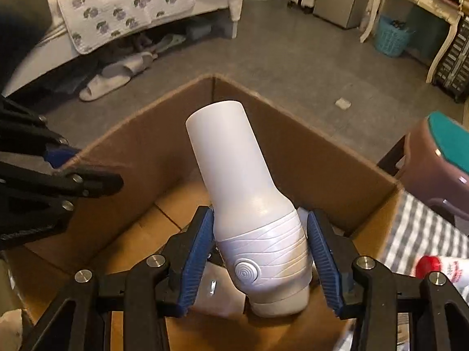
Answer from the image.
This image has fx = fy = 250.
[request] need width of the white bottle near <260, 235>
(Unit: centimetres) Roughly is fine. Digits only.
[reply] 4
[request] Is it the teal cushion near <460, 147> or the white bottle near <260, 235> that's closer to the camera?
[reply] white bottle
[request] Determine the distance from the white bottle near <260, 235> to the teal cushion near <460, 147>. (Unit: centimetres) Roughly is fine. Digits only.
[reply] 60
